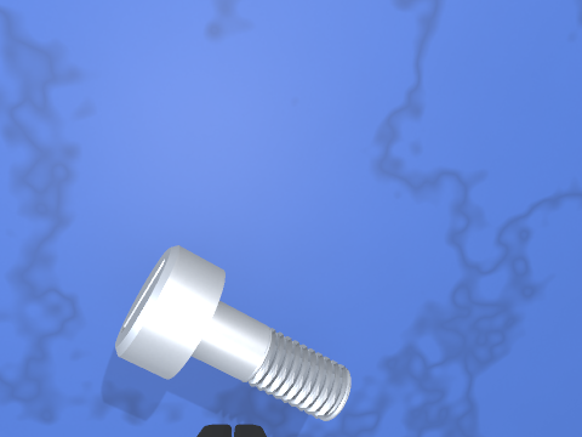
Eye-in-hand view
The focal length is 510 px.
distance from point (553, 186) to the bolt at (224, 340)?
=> Taking depth into account, point (553, 186) and the bolt at (224, 340) are 0.107 meters apart.
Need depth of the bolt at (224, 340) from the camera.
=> The distance from the camera to the bolt at (224, 340) is 0.123 meters.
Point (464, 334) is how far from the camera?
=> The range from the camera to point (464, 334) is 0.162 meters.
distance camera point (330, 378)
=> Relative to the camera, point (330, 378) sits at a depth of 0.133 meters.
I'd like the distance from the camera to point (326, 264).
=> In camera coordinates, point (326, 264) has a depth of 0.148 meters.
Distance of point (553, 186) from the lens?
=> Seen from the camera, point (553, 186) lies at a depth of 0.155 meters.
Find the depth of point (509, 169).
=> From the look of it, point (509, 169) is 0.151 meters from the camera.
